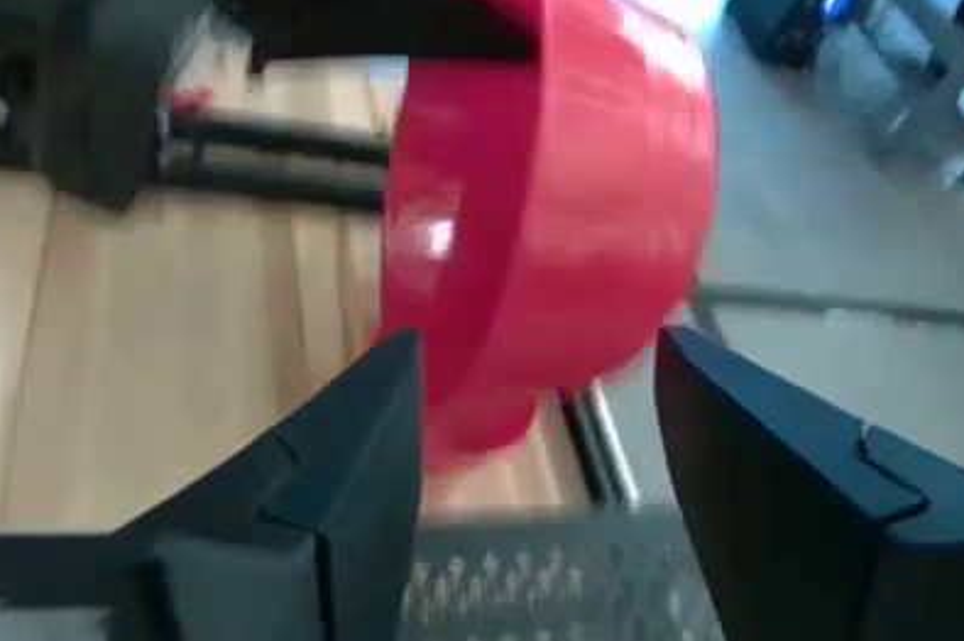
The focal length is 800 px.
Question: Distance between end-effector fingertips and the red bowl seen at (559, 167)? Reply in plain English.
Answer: From the end effector fingertips to the red bowl seen at (559, 167) it is 7.6 cm.

